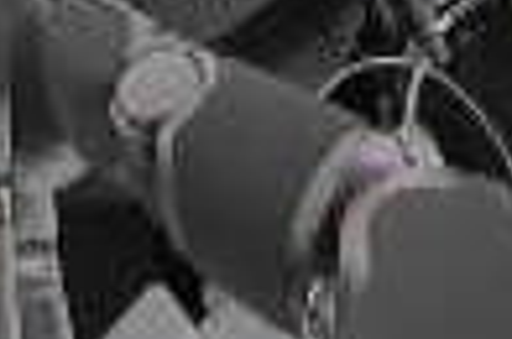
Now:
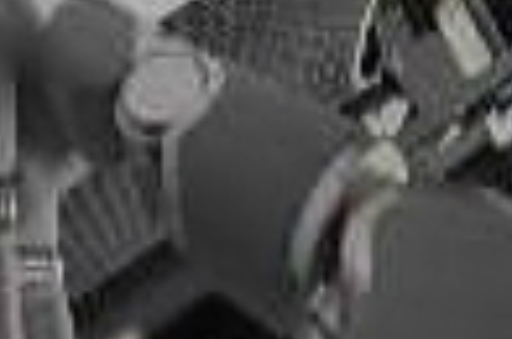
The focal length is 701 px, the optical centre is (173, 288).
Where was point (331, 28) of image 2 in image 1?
out of view
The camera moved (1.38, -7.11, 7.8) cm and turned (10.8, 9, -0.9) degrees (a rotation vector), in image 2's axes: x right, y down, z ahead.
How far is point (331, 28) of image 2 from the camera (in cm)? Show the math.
In image 1: out of view, so can't triangulate
Depth by eye: about 36.5 cm
